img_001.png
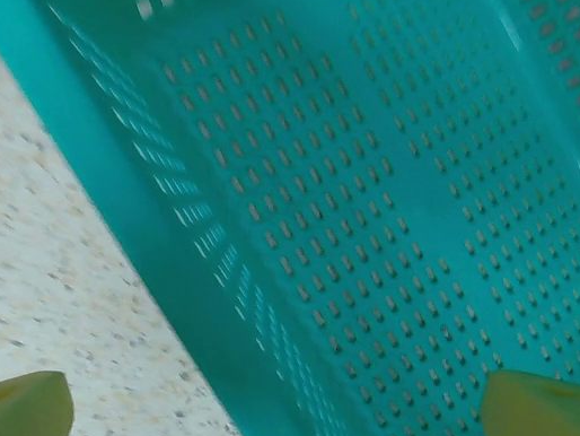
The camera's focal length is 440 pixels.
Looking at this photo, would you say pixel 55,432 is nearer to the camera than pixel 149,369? yes
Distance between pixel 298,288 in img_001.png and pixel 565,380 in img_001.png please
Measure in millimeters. approx 161 mm
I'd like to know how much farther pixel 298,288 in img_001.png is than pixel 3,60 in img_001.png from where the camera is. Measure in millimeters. It's 120 mm deeper.
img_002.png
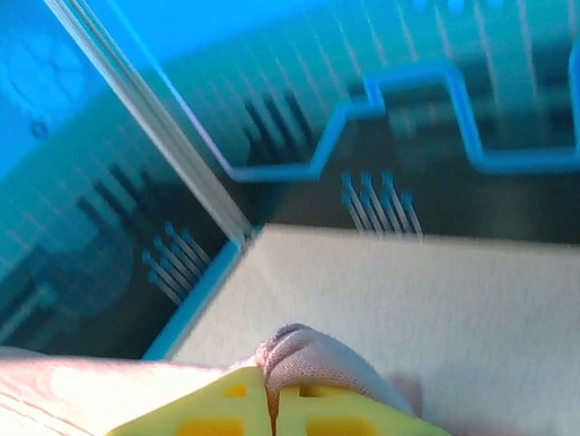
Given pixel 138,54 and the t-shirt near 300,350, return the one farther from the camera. Pixel 138,54 is the farther one.
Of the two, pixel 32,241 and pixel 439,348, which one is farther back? My answer is pixel 32,241.
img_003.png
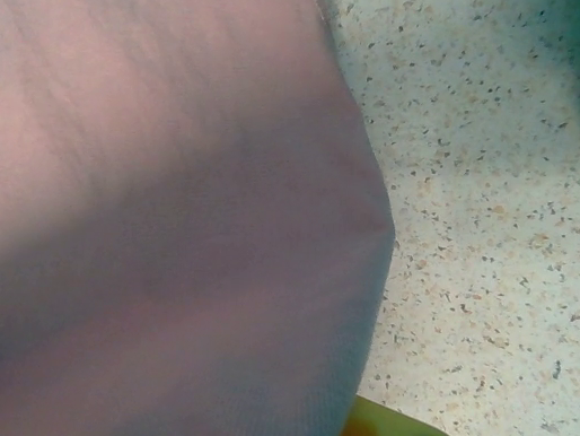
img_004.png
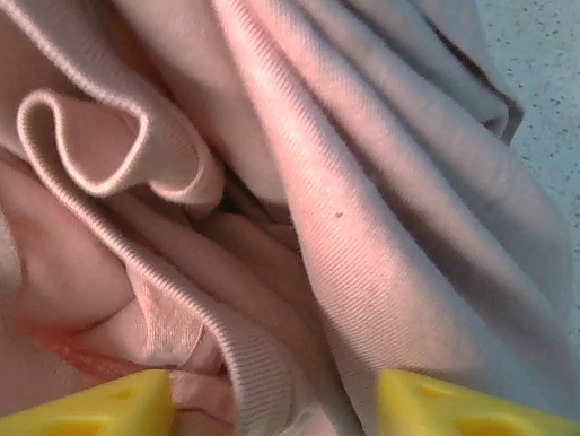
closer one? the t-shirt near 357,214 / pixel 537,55 Going with the t-shirt near 357,214.
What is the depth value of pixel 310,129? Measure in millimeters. Pixel 310,129 sits about 82 mm away.
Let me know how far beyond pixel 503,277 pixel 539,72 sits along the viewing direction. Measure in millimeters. Just about 180 mm.
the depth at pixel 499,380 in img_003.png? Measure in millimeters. It's roughly 195 mm from the lens.
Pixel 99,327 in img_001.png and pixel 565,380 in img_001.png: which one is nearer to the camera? Pixel 99,327 in img_001.png, I think.
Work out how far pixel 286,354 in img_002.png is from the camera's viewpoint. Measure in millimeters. It's roughly 84 mm from the lens.
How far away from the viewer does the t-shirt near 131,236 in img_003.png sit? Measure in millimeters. Somewhere near 207 mm.
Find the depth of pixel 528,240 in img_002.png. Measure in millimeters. I'd estimate 615 mm.
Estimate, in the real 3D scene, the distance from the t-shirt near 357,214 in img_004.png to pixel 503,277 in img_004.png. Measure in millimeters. Approximately 41 mm.
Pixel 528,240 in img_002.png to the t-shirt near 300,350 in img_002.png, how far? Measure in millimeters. Straight line: 622 mm.
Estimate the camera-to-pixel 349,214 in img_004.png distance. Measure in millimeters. Roughly 83 mm from the viewpoint.
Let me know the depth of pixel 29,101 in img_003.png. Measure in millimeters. Depth: 210 mm.
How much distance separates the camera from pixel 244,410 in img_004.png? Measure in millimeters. 88 mm.
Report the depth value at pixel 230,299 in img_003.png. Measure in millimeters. It's about 192 mm away.
